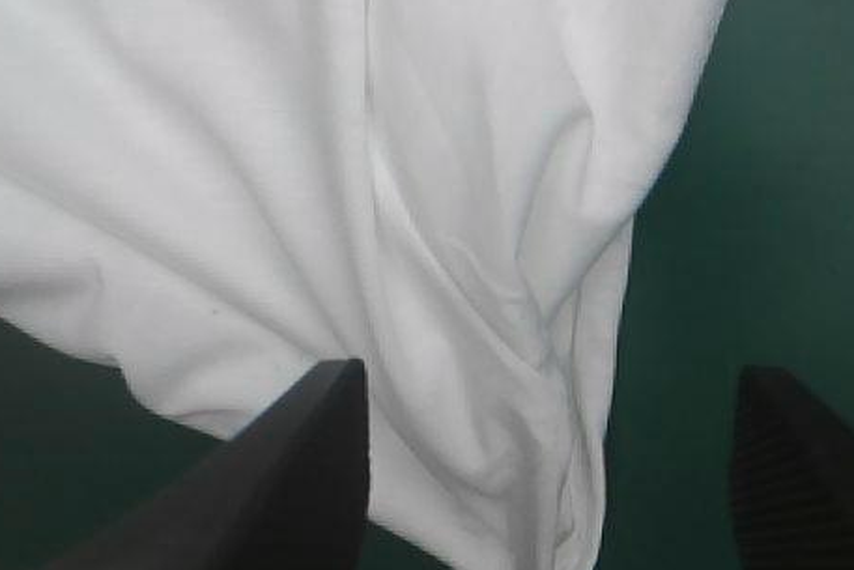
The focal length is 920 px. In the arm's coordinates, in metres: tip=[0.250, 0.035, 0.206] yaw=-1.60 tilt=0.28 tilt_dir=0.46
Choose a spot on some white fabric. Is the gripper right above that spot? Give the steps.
White fabric: at (324, 62)
Where the gripper would land: (607, 259)
Error right in the picture ≈ -0.070 m
Error up in the picture ≈ 0.049 m
Picture right, in the arm's axes = (cos(yaw), sin(yaw)) = (cos(-1.60), sin(-1.60)) = (-0.029, -1.000)
Picture up, in the arm's axes = (-sin(yaw), cos(yaw)) = (1.000, -0.029)
Move = error right · picture right + error up · picture up = -0.070 · (-0.029, -1.000) + 0.049 · (1.000, -0.029) = (0.051, 0.069) m
New position = tip + move = (0.250, 0.035) + (0.051, 0.069) = (0.301, 0.104) m
Length of the move = √(0.051² + 0.069²) = 0.086 m
Lined up (within 0.02 m)? 0.086 ≥ 0.02, so no
